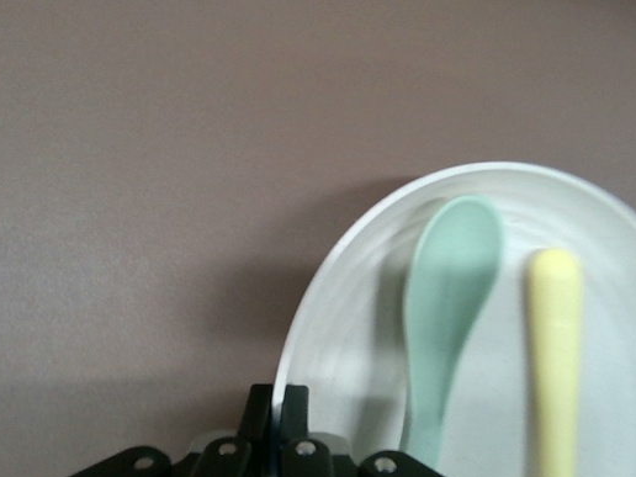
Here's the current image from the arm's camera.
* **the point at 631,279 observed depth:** 20.3 cm
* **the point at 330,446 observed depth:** 12.7 cm
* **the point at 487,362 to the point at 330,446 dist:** 10.1 cm
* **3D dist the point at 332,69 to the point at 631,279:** 15.7 cm
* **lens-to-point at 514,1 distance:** 23.3 cm
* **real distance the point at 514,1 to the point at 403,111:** 8.1 cm
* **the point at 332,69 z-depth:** 21.5 cm
